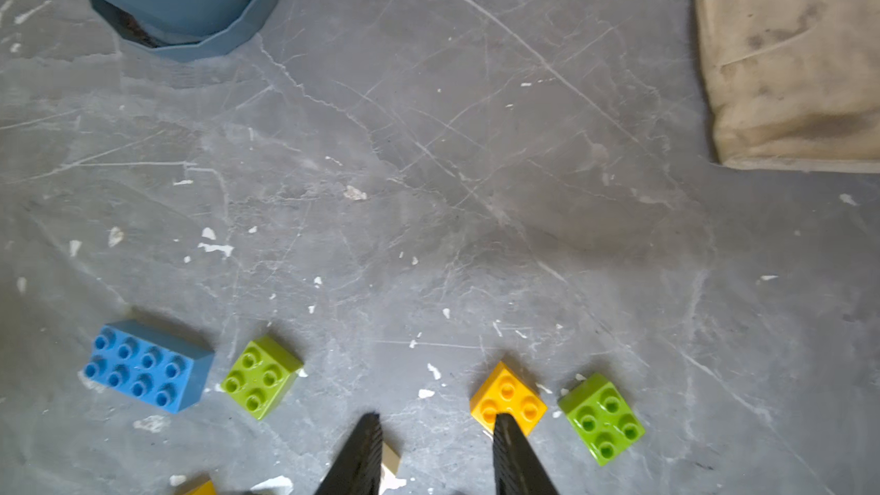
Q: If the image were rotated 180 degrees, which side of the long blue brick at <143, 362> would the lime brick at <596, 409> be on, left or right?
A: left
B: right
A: A
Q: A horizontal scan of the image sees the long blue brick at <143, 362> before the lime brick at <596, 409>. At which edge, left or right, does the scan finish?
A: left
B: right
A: B
